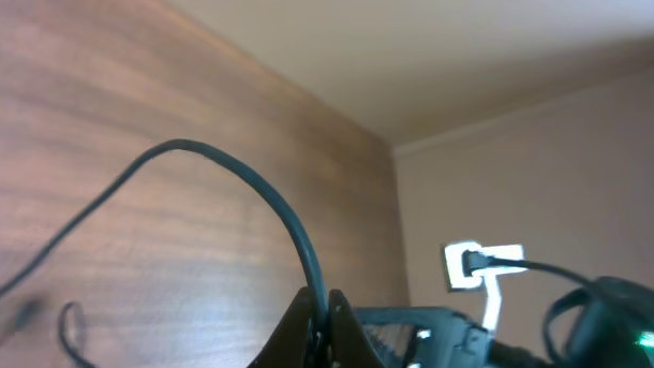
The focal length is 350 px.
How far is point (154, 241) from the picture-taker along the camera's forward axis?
439 millimetres

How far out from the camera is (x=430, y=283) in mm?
947

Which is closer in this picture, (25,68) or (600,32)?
(25,68)

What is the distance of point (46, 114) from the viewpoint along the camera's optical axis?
376 mm

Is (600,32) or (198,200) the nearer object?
(198,200)

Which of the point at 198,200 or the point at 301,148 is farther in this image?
the point at 301,148

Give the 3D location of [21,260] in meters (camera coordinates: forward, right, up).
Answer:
(0.333, -0.297, -0.074)

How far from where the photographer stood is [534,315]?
0.785 m

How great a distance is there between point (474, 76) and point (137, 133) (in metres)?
0.671

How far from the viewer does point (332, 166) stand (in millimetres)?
802

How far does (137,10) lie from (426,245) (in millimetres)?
843

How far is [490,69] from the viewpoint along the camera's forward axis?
29.03 inches

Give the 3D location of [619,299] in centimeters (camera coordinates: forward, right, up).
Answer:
(21.1, 17.8, -7.0)

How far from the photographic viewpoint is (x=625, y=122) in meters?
0.761

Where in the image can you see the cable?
[254, 182]

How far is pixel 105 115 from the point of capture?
1.399ft

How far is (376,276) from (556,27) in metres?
0.629

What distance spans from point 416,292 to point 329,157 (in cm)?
46.5
